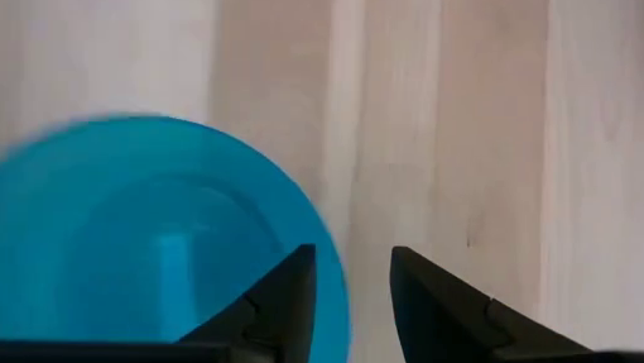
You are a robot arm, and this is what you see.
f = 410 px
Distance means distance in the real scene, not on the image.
point-to-point distance pixel (x=464, y=299)–pixel (x=301, y=353):
3.2 cm
depth reading for pixel (x=301, y=353):
7.6 cm
depth reading for pixel (x=95, y=270):
14.4 cm
closest between pixel (x=619, y=20) and pixel (x=51, y=143):
pixel (x=51, y=143)
sensor-to-pixel (x=547, y=319) distance:
17.0 cm
sensor-to-pixel (x=464, y=299) distance:
7.4 cm
range pixel (x=51, y=143) to pixel (x=95, y=270):
4.9 cm
